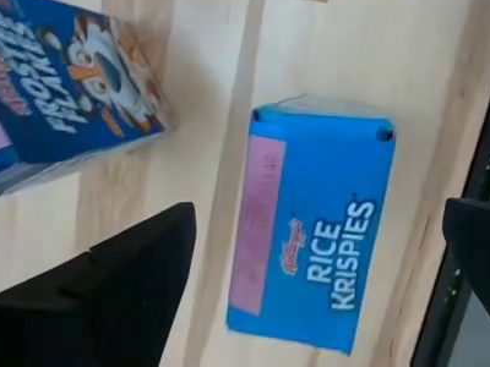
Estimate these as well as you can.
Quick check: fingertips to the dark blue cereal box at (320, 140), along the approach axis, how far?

About 6 millimetres.

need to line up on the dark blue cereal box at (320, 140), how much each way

Right: 1 millimetre and up: 21 millimetres.

